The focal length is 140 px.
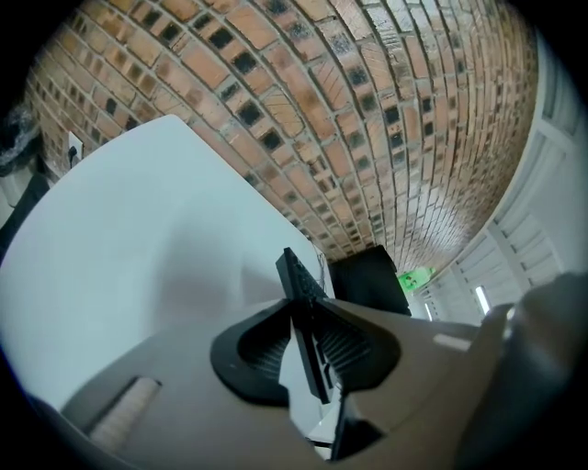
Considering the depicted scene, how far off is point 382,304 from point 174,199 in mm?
786

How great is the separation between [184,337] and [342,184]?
1.560 feet

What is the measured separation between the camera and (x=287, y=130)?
267mm

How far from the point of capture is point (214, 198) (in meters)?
0.236

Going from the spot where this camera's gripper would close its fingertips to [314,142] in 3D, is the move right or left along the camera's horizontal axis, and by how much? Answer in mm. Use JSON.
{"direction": "right", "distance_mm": 34}

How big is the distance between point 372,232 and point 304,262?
14.93 inches

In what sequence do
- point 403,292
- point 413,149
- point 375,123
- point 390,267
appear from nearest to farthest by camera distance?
point 375,123
point 413,149
point 403,292
point 390,267

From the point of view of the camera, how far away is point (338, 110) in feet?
0.779

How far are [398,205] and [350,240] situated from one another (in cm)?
26.5

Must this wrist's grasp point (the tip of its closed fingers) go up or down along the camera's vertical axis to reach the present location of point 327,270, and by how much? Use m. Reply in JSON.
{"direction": "down", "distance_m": 0.124}

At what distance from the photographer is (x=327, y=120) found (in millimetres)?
255

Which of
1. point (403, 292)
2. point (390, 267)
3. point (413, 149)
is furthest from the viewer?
point (390, 267)

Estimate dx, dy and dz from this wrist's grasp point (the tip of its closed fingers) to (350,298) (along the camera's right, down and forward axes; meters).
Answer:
(0.263, 0.277, 0.530)

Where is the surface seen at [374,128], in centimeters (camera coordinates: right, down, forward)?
(19.1, -25.9, 26.8)

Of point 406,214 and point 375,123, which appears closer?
point 375,123

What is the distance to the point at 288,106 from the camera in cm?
22.7

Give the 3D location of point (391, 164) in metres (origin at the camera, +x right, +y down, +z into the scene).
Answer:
(0.288, -0.210, 0.348)

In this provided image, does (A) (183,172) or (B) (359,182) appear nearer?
(A) (183,172)

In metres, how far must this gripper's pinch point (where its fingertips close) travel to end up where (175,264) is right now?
0.164

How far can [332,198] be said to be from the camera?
43.7 centimetres

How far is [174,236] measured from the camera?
15.0 centimetres

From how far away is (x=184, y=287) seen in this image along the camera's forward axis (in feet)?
0.455

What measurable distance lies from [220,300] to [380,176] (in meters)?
0.509

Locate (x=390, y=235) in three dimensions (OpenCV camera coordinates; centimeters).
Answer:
(49.5, 0.9, 66.0)

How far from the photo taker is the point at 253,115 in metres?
0.231

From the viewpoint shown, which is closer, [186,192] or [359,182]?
[186,192]

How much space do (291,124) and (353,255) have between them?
0.698 meters
